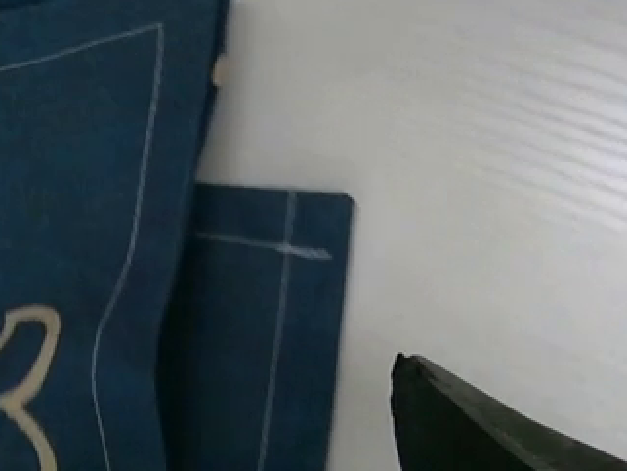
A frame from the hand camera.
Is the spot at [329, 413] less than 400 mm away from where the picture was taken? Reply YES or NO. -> YES
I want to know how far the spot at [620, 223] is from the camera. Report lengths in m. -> 0.222
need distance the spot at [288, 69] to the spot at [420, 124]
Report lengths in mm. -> 46
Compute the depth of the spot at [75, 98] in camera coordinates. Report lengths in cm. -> 25.0
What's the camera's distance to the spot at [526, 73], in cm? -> 23.1
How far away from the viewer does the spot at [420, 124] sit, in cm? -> 23.8
